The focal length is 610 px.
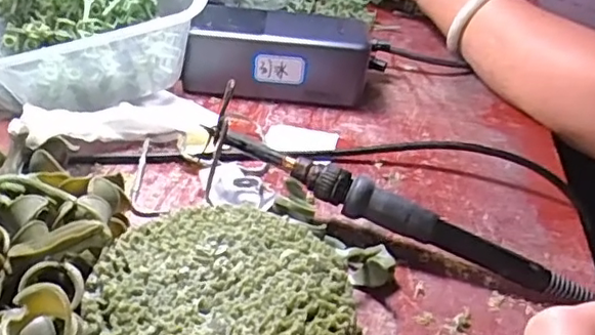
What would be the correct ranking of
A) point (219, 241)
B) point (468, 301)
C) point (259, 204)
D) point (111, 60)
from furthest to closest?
point (111, 60)
point (259, 204)
point (468, 301)
point (219, 241)

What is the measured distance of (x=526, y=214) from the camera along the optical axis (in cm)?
36.2

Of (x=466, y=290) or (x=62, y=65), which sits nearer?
(x=466, y=290)

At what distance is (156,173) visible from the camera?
1.172 feet

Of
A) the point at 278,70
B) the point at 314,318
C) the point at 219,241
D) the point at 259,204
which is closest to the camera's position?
the point at 314,318

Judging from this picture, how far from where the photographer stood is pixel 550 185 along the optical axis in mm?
380

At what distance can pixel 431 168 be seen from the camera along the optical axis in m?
0.391

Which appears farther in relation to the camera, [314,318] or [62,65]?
[62,65]

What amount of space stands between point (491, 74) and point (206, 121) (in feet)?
0.732

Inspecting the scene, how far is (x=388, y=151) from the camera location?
387 mm

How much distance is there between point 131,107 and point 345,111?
149 millimetres

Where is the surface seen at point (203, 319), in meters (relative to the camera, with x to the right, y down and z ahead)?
(-0.034, 0.054, 0.217)

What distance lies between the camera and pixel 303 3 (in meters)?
0.565

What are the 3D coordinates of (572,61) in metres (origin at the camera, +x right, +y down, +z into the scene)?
(0.188, -0.072, 0.429)

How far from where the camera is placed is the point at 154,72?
0.388 m

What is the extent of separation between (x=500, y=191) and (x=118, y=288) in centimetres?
24.5

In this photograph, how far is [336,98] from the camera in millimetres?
433

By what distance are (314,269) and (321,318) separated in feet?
0.074

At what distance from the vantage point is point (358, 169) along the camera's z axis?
1.257ft

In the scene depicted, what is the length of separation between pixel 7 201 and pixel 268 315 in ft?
0.431

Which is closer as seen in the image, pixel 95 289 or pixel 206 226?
pixel 95 289

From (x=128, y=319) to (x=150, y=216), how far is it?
11.4 cm

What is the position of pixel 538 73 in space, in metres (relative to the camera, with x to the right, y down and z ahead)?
(0.166, -0.065, 0.432)
